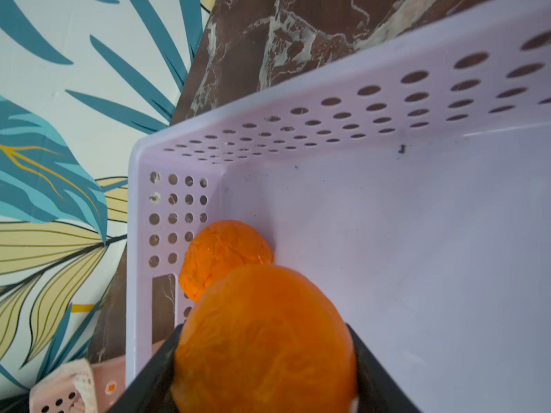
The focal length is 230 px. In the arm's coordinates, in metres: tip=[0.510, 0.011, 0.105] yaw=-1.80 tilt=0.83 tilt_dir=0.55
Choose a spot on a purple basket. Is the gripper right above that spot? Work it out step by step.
Purple basket: pixel (401, 89)
Where the gripper would land: (334, 292)
Error right in the picture ≈ 0.051 m
Error up in the picture ≈ 0.090 m
Picture right, in the arm's axes = (cos(yaw), sin(yaw)) = (cos(-1.80), sin(-1.80)) = (-0.227, -0.974)
Picture up, in the arm's axes = (-sin(yaw), cos(yaw)) = (0.974, -0.227)
Move = error right · picture right + error up · picture up = 0.051 · (-0.227, -0.974) + 0.090 · (0.974, -0.227) = (0.076, -0.070) m
Target = tip + move = (0.510, 0.011) + (0.076, -0.070) = (0.586, -0.059) m
Distance to move = √(0.076² + (-0.070)²) = 0.103 m
Lined up (within 0.02 m)? 0.103 ≥ 0.02, so no
